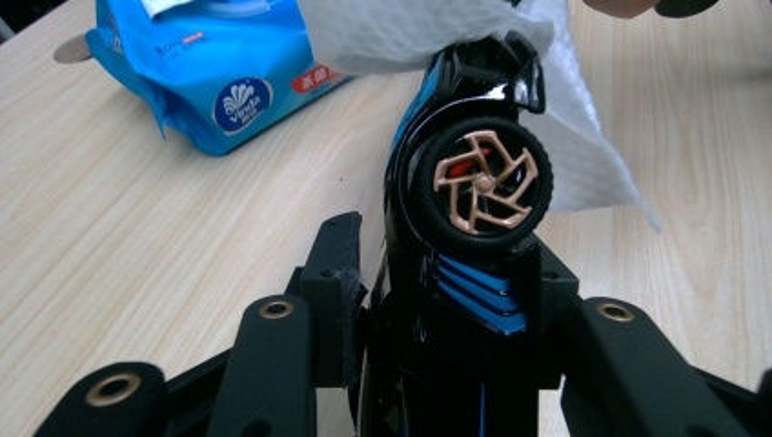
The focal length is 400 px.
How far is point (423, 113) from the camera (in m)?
0.082
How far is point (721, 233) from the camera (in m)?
0.182
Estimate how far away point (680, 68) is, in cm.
25.1
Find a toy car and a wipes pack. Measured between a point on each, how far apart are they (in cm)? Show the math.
Toy car: at (465, 226), depth: about 7.9 cm
Wipes pack: at (210, 73), depth: about 20.3 cm
Difference across the image: about 13.1 cm
Depth difference = 20.3 - 7.9 = 12.4 cm
Distance = sqrt(difference across the image^2 + depth difference^2) = sqrt(13.1^2 + 12.4^2) = 18.0 cm
